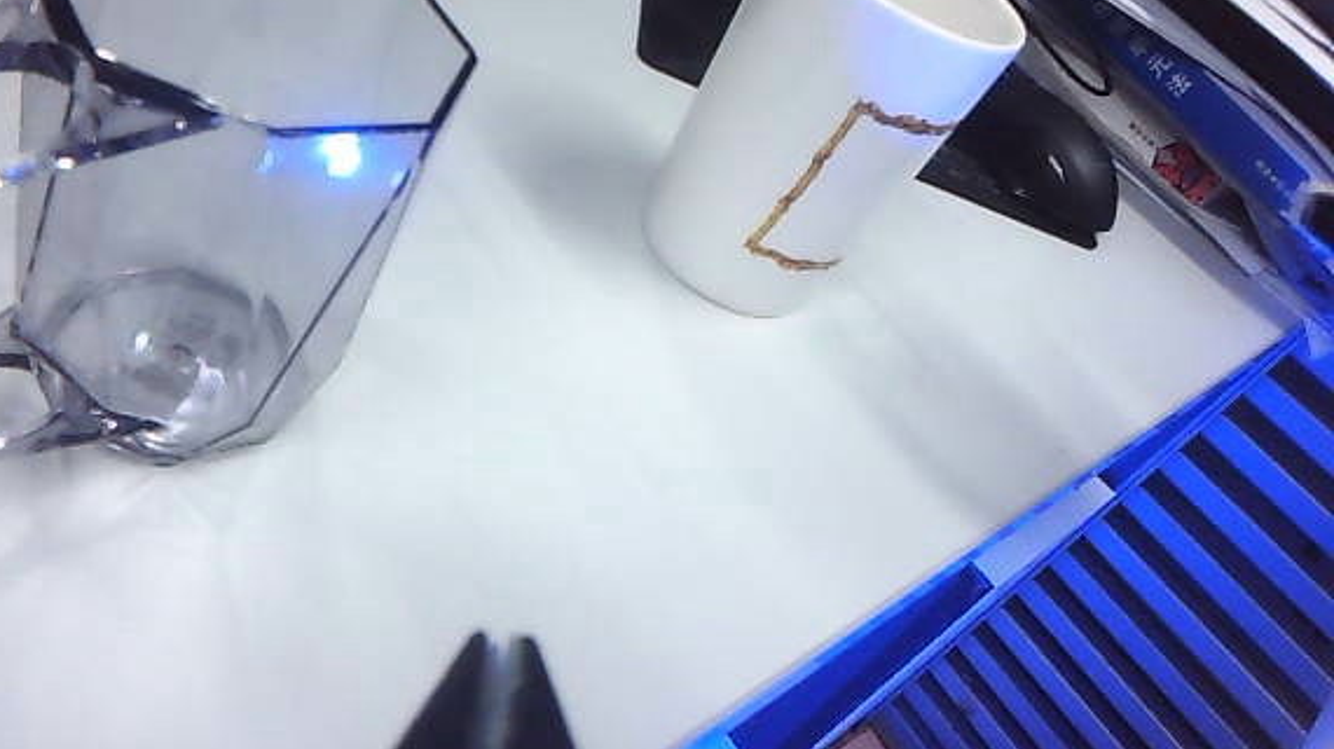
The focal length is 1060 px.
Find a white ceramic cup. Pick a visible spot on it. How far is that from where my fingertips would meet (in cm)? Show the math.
Where the fingertips would meet: pixel (501, 653), depth ≈ 9.5 cm
White ceramic cup: pixel (829, 106), depth ≈ 31.2 cm
Forward = object depth − fingertip depth = 31.2 − 9.5 = 21.7 cm
Right of the fingertips ≈ 7.5 cm
Down from the fingertips ≈ -7.4 cm
Straight-line distance = √(forward² + right² + down²) = √(21.7² + 7.5² + (-7.4)²) = 24.1 cm
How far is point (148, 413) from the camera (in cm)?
22.2
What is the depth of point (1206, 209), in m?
0.606
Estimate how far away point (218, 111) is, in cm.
17.1
